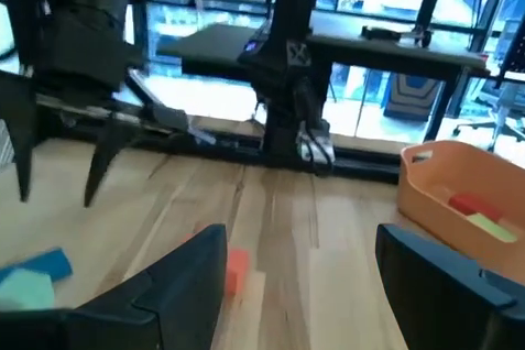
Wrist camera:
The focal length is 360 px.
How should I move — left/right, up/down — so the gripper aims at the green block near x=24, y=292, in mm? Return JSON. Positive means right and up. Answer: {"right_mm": -198, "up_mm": -120}
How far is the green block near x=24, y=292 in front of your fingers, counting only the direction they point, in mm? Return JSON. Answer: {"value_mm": 124}
